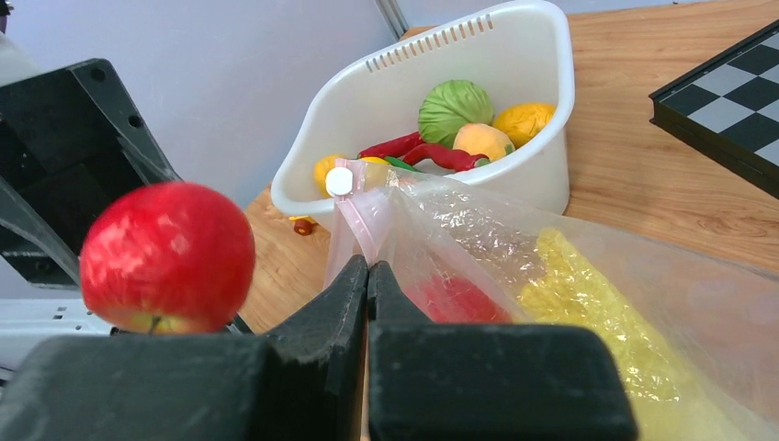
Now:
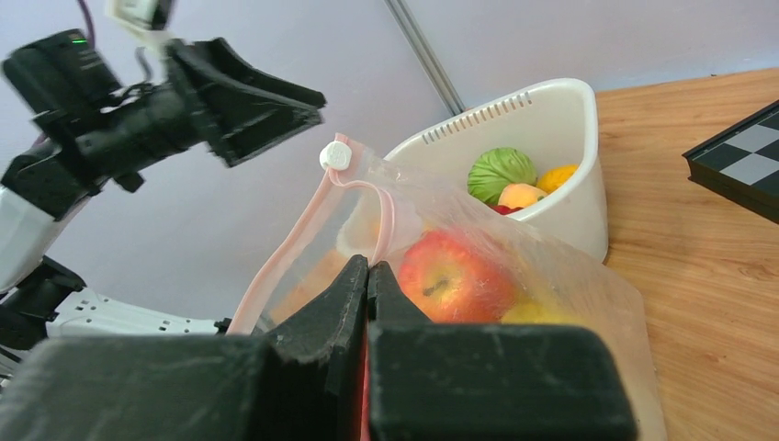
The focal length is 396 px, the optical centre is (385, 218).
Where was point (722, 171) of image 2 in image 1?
[690, 116]
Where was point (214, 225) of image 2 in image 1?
hidden
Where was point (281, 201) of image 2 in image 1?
[201, 137]
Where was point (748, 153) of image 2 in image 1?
[716, 97]
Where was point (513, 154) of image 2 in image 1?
[470, 88]
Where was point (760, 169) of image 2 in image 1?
[727, 115]
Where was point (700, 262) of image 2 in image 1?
[660, 213]
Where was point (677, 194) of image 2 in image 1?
[638, 138]
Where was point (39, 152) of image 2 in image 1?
moved
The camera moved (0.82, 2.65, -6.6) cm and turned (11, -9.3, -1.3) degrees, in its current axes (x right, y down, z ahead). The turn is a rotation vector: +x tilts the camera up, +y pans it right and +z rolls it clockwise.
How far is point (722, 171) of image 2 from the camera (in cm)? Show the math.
Same point in image 1: (690, 116)
Lens distortion: small
Corrected for the turn = (690, 116) rotated by (-11, 9.3, 1.3) degrees = (797, 193)
Shift in x = 797 - 722 = 75 px
Pixels from centre = 797 - 385 = 412 px
Depth = (focal length * move right - pixels from centre * move ahead) / shift = (396 * 0.82 - 412 * (-6.6)) / 75 = (324.72 - (-2719.2)) / 75 = 3043.92 / 75 = 40.6 cm
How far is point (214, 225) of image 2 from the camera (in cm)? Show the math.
Same point in image 1: hidden, so can't triangulate
Depth ~ 80.1 cm
